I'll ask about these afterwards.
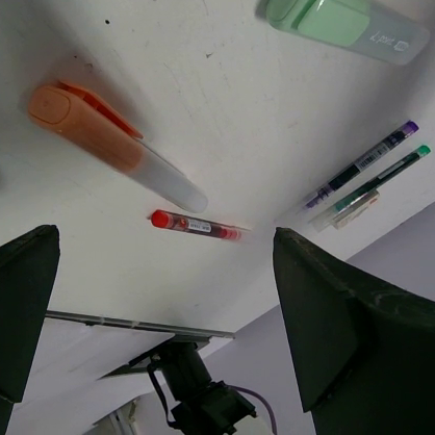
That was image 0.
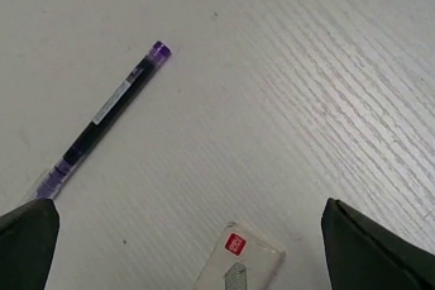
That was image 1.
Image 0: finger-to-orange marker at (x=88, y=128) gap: 4.7 centimetres
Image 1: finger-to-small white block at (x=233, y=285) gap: 10.1 centimetres
